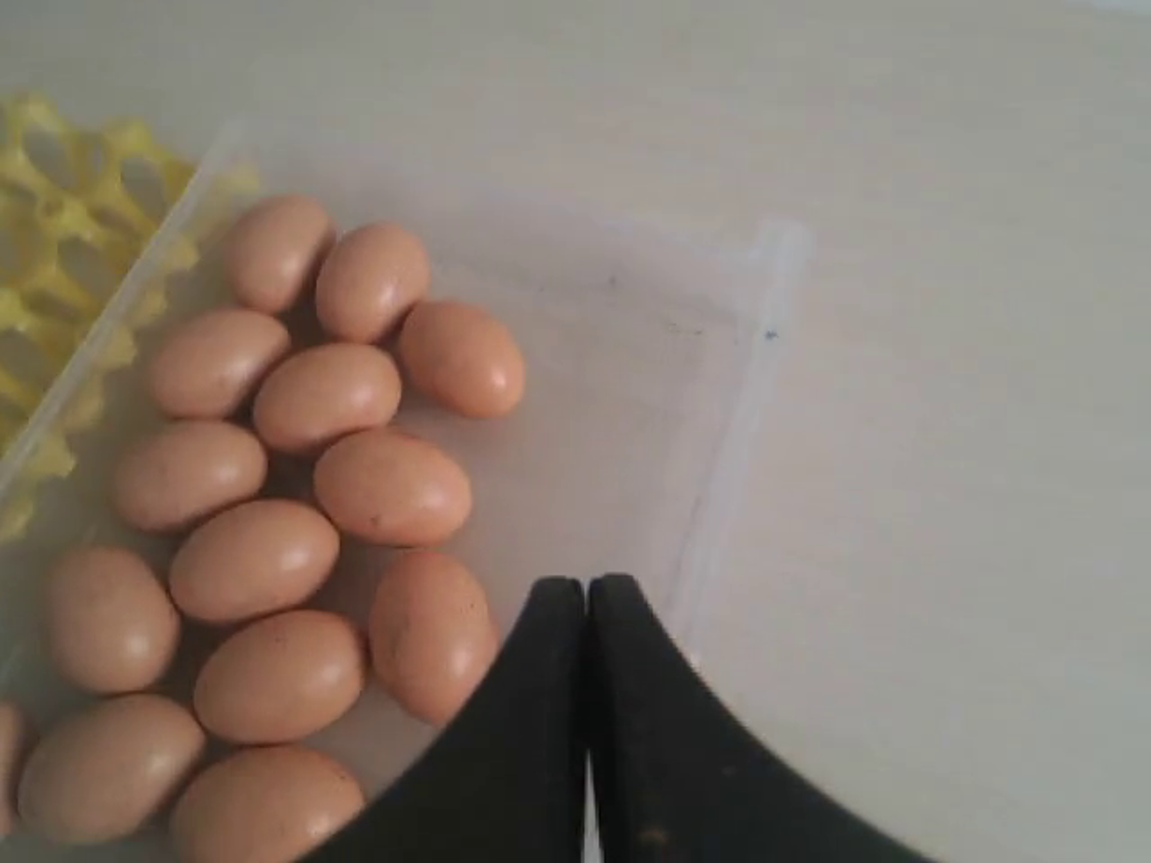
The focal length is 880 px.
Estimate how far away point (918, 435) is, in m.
0.380
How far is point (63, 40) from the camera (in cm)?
47.3
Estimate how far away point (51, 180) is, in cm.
37.1
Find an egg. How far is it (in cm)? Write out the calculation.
Location: (324, 394)
Edge pixels: (252, 420), (396, 369)
Size in the image = √((396 − 252)² + (420 − 369)²) = 153 px
Physical size ≈ 5.7 cm
Distance from the camera = focal length × physical size ÷ size in the image = 880 × 5.7 ÷ 153 = 32.8 cm
